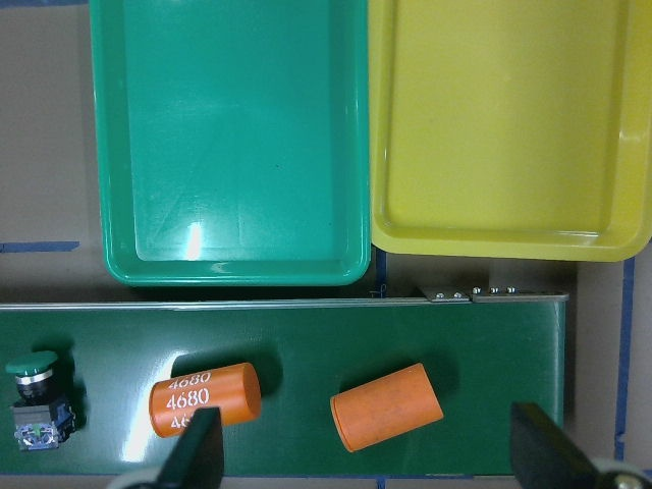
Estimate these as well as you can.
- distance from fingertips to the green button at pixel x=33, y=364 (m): 0.357
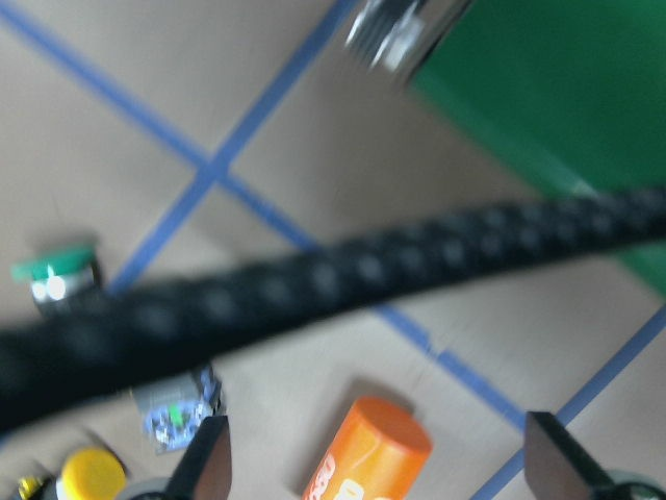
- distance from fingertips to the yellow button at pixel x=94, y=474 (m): 0.187
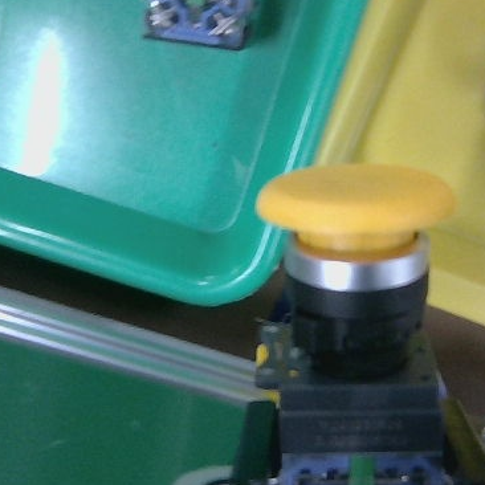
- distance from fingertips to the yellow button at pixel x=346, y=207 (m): 0.069
